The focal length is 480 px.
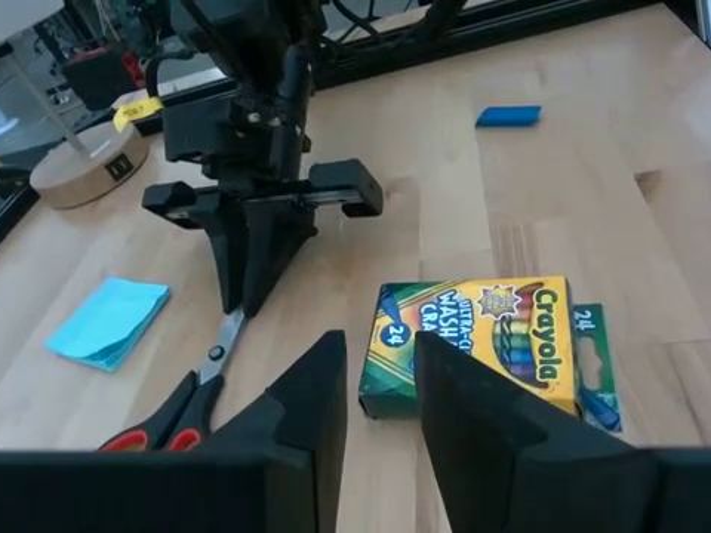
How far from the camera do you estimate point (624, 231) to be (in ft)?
0.941

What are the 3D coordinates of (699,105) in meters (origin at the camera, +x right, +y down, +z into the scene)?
(0.243, -0.114, 0.346)

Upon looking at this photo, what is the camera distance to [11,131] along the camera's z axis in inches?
147.43

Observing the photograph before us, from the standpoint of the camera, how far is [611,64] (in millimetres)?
418

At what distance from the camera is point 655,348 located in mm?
233

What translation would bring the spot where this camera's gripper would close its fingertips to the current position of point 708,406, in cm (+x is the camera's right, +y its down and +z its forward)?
(14.5, 4.0, 9.8)

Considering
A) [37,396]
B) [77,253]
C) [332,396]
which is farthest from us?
[77,253]

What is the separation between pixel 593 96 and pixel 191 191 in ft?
1.067

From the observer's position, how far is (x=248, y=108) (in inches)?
11.67

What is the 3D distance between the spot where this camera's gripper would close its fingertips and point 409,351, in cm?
13.5

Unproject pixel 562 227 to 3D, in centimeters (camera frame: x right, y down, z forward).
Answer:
(12.9, -2.5, 30.4)

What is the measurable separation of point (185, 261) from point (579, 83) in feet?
1.198

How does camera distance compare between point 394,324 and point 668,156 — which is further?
point 668,156

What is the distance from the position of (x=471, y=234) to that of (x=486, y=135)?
11.8 centimetres

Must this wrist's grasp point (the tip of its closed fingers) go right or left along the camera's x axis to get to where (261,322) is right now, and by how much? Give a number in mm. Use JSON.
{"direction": "left", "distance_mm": 70}

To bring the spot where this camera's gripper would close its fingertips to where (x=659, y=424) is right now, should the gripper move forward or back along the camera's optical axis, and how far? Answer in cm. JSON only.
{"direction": "forward", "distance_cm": 9.9}

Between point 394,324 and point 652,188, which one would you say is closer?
point 394,324

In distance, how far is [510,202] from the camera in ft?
1.097

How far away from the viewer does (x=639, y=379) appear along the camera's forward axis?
0.736 ft

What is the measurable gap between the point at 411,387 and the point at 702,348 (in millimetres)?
136

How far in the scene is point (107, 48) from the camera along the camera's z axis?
3282mm

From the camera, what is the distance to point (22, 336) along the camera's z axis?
1.292ft

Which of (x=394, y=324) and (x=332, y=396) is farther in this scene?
(x=394, y=324)

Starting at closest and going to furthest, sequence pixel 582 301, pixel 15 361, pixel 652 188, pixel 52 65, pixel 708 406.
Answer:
pixel 708 406 < pixel 582 301 < pixel 652 188 < pixel 15 361 < pixel 52 65

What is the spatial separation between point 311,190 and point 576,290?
169 millimetres

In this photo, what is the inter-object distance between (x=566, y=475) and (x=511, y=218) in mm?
291

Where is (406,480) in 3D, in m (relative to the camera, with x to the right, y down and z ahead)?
(0.024, 0.099, 0.222)
